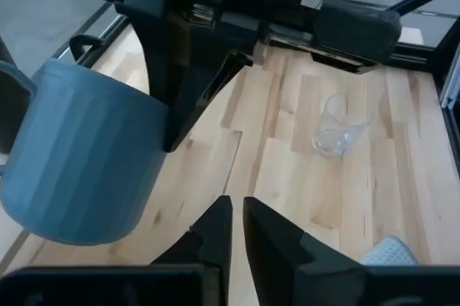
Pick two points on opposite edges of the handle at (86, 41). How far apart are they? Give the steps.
Real size ≈ 6.5 cm
Endpoints: (71, 51), (95, 36)
Size in pixels = √((95 - 71)² + (51 - 36)²) = 28 px
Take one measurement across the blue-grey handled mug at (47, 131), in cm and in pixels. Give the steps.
Real size ≈ 8.2 cm
Endpoints: (12, 218), (75, 65)
Size in pixels = √((75 - 12)² + (218 - 65)²) = 165 px
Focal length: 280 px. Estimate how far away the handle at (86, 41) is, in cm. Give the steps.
Distance = focal length · real size / size in pixels = 280 · 6.5 / 28 = 65.0 cm
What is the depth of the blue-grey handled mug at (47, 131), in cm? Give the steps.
Distance = focal length · real size / size in pixels = 280 · 8.2 / 165 = 13.9 cm
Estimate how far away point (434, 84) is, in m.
0.581
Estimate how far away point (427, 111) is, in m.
0.537
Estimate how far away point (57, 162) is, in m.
0.135
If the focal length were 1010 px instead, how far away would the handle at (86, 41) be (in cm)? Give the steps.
Distance = focal length · real size / size in pixels = 1010 · 6.5 / 28 = 234.5 cm
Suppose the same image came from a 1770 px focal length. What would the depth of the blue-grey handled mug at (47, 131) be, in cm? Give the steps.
Distance = focal length · real size / size in pixels = 1770 · 8.2 / 165 = 88.0 cm
